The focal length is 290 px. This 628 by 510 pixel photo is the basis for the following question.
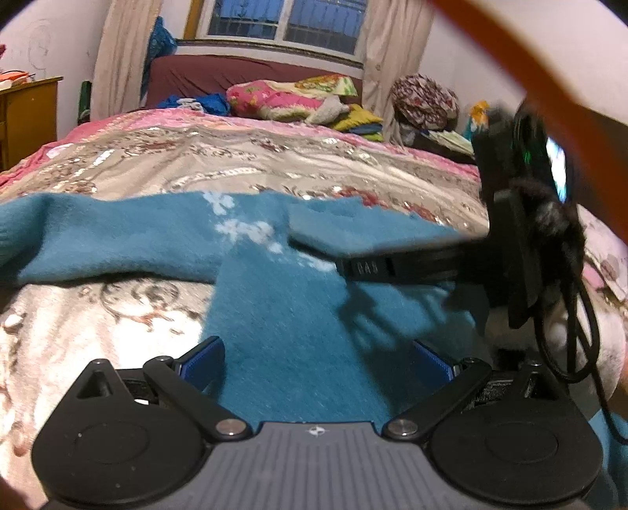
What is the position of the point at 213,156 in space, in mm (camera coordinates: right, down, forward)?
(-191, -216, 492)

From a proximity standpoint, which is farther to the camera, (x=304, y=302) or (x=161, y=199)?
(x=161, y=199)

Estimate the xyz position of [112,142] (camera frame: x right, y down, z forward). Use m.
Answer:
(-0.508, -0.325, 0.545)

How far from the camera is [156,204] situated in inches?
10.65

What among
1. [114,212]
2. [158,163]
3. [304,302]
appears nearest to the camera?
[304,302]

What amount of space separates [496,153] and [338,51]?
245.2 cm

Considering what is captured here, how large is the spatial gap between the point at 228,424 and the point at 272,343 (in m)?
0.111

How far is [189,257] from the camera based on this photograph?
0.217 m

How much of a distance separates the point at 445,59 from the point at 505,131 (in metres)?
2.492

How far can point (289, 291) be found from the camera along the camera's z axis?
0.696 feet

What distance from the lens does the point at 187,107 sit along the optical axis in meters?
1.415

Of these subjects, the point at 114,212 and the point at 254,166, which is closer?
the point at 114,212

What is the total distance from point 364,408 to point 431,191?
2.112 ft

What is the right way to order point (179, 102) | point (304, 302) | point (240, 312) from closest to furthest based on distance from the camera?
point (240, 312), point (304, 302), point (179, 102)

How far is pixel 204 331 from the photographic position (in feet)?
0.531

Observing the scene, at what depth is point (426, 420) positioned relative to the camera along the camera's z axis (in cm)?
6.2

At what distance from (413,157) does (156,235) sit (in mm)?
1052

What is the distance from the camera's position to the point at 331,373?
0.554 feet

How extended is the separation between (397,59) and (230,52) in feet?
4.005

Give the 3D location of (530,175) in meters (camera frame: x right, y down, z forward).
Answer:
(0.084, -0.038, 0.088)

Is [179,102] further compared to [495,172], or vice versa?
[179,102]

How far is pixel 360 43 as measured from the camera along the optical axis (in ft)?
5.906

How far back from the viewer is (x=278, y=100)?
4.750 ft
